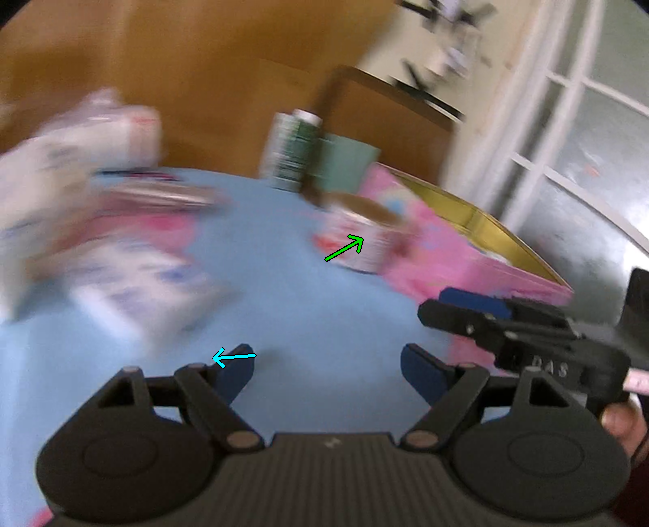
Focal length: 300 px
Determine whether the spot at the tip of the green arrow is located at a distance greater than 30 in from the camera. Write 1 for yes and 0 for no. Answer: 0
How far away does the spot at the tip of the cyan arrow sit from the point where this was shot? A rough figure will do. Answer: Around 6 in
